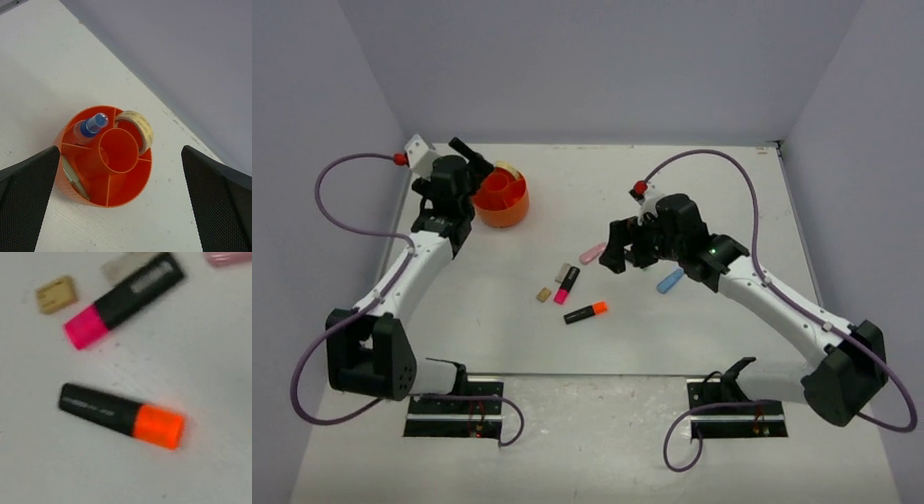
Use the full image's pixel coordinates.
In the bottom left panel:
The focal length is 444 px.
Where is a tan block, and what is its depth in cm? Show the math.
Location: (57, 294)
Opposite edges: (37, 304), (75, 286)
Size in the image = sqrt((75 - 37)**2 + (304 - 286)**2) = 42 px
True size ~ 3.6 cm
Depth = focal length * true size / size in the image = 444 * 3.6 / 42 = 38.1 cm
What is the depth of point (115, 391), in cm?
35.5
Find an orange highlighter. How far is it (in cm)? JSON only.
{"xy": [122, 414], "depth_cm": 33.4}
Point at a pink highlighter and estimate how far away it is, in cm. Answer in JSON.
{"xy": [124, 299], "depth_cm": 34.0}
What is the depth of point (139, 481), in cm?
34.3
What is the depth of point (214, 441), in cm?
32.2
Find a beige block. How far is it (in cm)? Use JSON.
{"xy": [133, 254], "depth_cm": 34.3}
